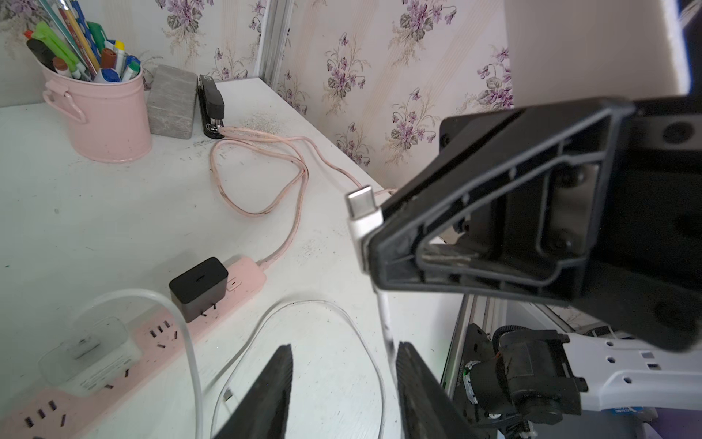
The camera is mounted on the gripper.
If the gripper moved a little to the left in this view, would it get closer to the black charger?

yes

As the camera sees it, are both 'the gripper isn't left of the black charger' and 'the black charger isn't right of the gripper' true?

yes

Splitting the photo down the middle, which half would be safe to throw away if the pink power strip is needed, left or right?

right

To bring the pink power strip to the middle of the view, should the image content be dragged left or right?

right

